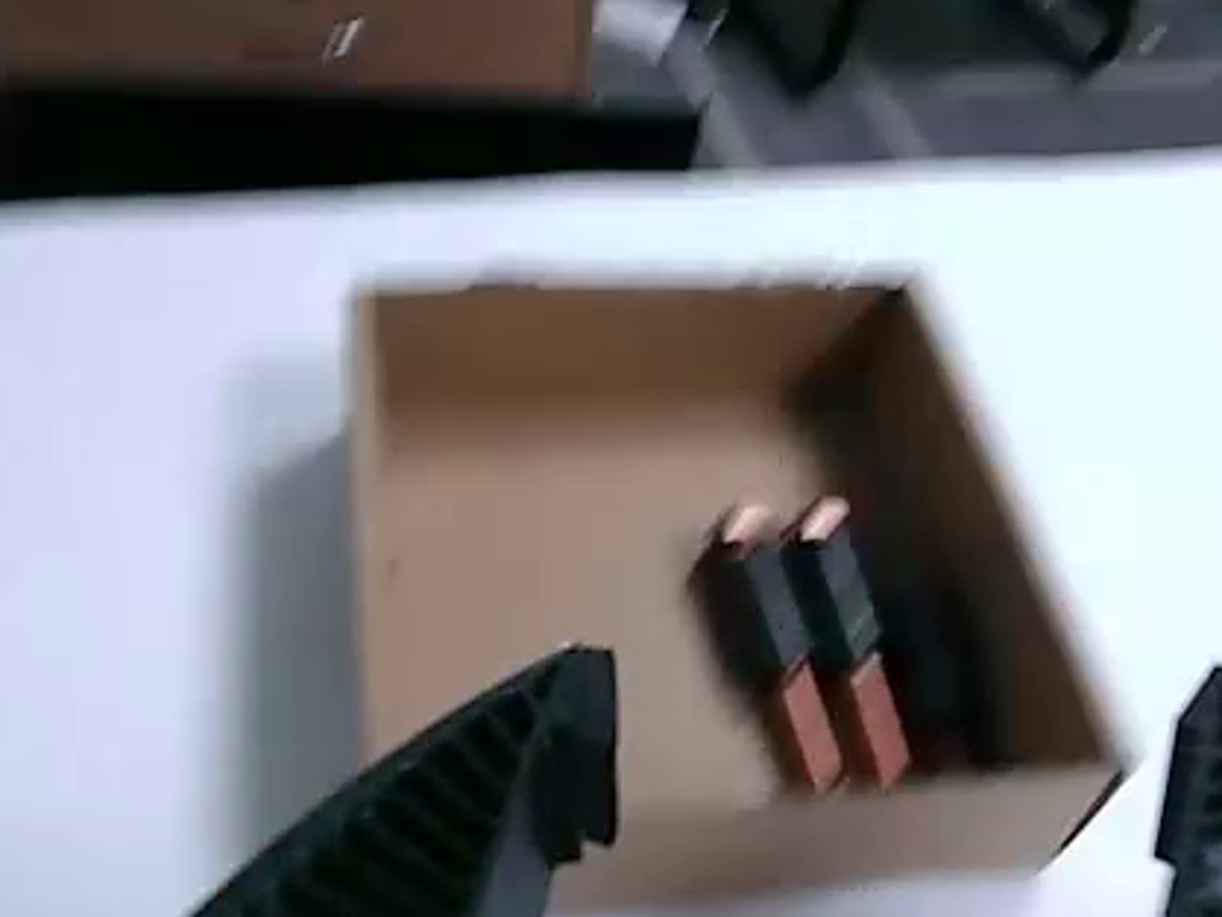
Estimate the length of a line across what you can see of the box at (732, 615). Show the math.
Physical span ≈ 14.5 cm
Endpoints: (713, 288), (748, 888)
Apparent span = √((748 − 713)² + (888 − 288)²) = 601 px
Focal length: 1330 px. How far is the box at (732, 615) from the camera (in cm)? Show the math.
Depth = focal length × physical span / apparent span = 1330 × 14.5 / 601 = 32.1 cm
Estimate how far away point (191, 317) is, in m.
0.341
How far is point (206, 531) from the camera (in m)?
0.306
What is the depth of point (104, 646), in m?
0.285
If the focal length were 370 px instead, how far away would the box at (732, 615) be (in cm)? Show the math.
Depth = focal length × physical span / apparent span = 370 × 14.5 / 601 = 8.9 cm
